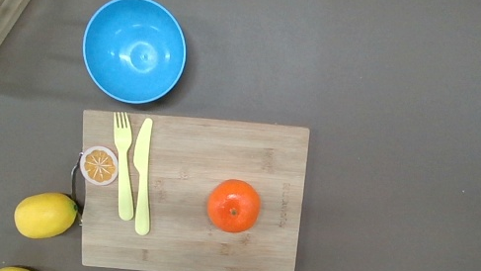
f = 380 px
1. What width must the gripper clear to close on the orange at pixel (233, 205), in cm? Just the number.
7
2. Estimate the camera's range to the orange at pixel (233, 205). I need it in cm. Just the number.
52
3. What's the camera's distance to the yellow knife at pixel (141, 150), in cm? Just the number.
56
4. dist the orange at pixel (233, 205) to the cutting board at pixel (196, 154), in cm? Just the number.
10
